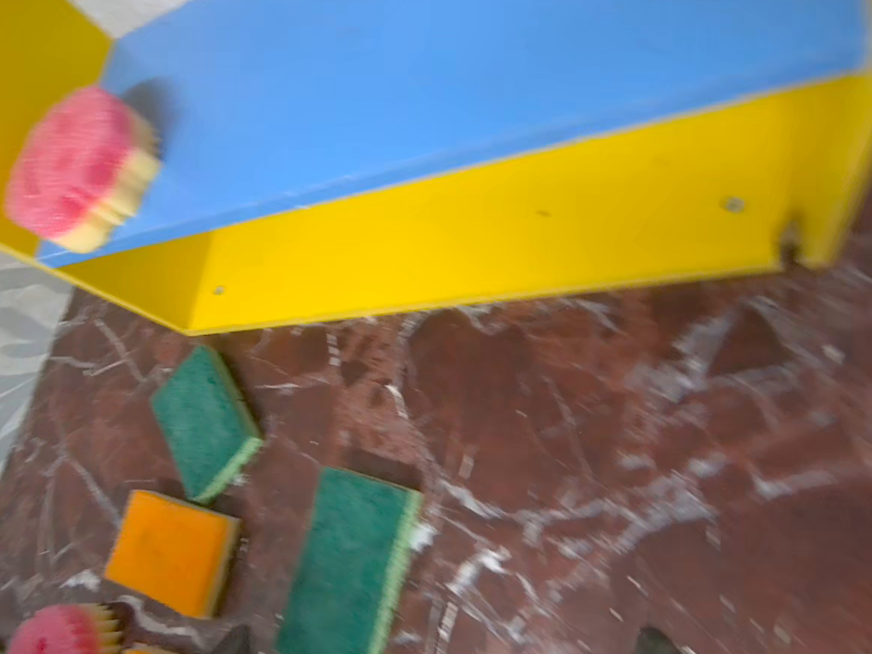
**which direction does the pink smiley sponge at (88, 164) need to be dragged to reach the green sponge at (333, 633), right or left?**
right

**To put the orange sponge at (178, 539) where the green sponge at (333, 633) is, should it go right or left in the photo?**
right

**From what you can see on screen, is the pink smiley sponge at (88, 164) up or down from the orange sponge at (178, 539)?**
up

